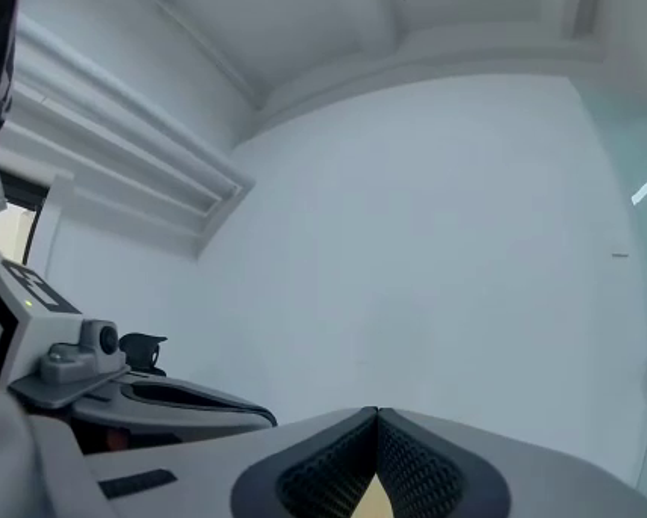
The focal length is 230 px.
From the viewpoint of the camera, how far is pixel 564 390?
0.394 m

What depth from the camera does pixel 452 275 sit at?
2.400 feet

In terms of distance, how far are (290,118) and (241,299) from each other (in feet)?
4.779

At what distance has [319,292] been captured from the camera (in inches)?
39.72

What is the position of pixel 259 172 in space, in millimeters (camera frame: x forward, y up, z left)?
(1518, 558, 424)

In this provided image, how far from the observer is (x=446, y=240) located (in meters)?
0.779

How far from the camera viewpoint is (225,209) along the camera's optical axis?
1.598 meters

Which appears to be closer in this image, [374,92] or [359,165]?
[359,165]

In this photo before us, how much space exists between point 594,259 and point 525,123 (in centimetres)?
68.4

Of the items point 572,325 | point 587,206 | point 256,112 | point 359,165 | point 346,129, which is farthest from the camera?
point 256,112

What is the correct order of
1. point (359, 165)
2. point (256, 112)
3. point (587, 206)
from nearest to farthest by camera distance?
1. point (587, 206)
2. point (359, 165)
3. point (256, 112)

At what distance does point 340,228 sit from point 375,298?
1.187 ft

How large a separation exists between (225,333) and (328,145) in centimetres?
118.4

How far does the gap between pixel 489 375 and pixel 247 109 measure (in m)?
2.624

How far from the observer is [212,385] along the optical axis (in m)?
1.248

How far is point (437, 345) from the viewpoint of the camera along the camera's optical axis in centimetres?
68.7

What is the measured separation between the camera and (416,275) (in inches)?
31.67

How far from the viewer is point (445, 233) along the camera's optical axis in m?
0.791

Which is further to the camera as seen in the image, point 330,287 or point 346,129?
point 346,129

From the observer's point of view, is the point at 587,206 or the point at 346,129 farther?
the point at 346,129

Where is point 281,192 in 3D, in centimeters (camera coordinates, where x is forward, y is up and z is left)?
(133.3, 37.4, 23.8)

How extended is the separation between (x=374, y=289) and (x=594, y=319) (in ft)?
2.756

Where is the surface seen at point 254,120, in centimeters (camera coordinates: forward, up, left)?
(209.0, 129.5, 67.9)
